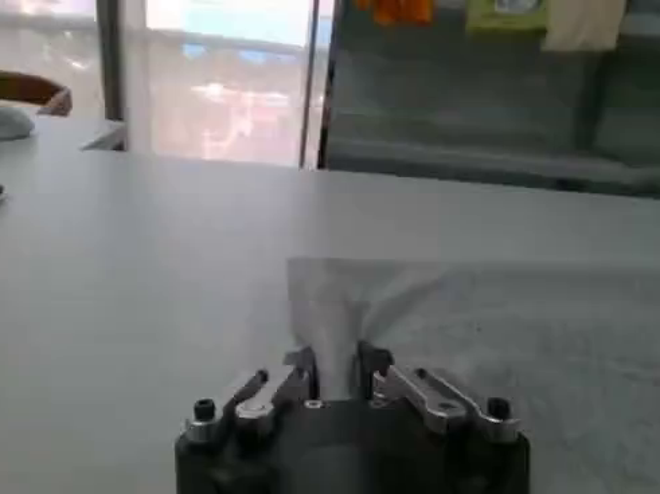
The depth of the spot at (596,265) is 15.5 inches.
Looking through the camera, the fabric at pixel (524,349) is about 10.1 inches away.
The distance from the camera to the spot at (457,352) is 9.7 inches.
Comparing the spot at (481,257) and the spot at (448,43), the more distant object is the spot at (448,43).
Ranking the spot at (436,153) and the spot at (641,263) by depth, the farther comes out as the spot at (436,153).
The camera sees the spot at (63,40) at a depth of 60.0 inches.
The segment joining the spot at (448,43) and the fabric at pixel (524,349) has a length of 54.0 inches.
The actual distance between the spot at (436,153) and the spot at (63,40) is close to 53.6 inches.
